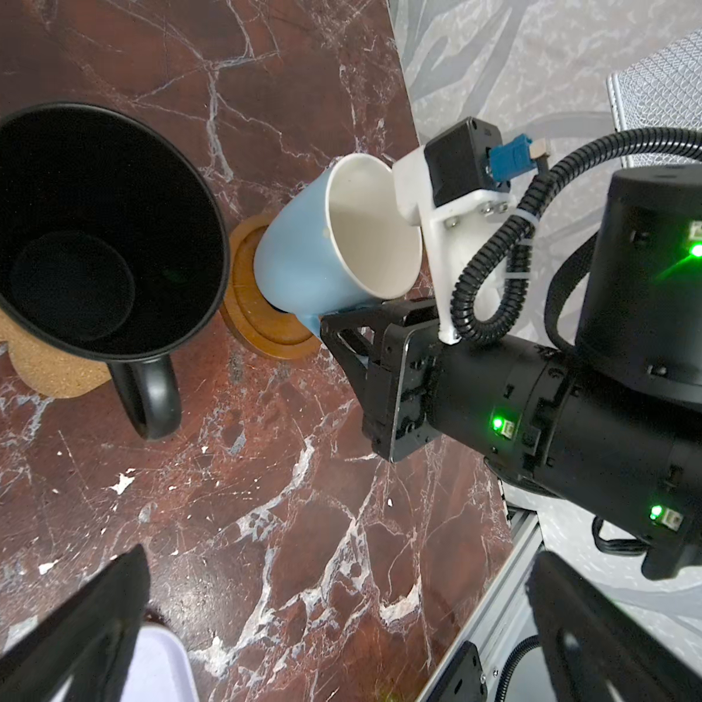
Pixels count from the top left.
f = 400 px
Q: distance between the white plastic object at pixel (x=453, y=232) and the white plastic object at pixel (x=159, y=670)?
~28.5 cm
